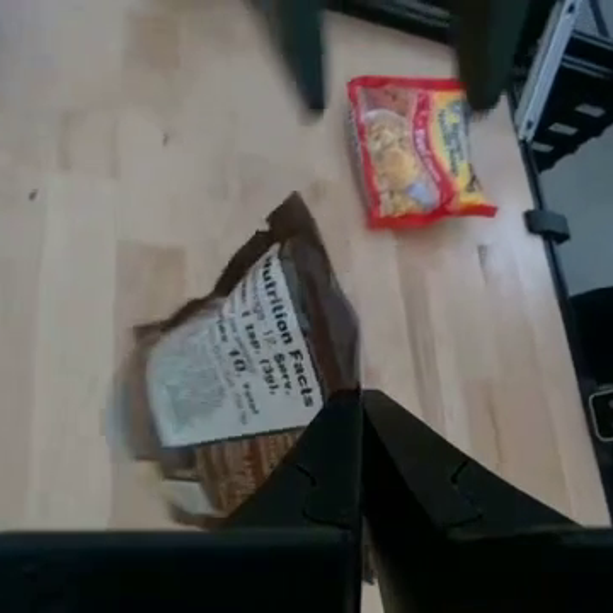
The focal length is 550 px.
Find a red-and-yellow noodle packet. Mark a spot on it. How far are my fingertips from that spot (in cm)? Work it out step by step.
Where the fingertips would meet: pixel (351, 408), depth ~ 11.0 cm
Red-and-yellow noodle packet: pixel (407, 111), depth ~ 49.4 cm
Ahead = object depth - fingertip depth = 49.4 - 11.0 = 38.4 cm
Right of the fingertips ~ 8.6 cm
Down from the fingertips ~ -19.9 cm
Total distance = sqrt(ahead**2 + right**2 + down**2) = sqrt(38.4**2 + 8.6**2 + (-19.9)**2) = 44.1 cm
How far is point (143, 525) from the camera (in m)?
0.336
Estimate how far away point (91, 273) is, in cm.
37.4
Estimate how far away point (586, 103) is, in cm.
71.8
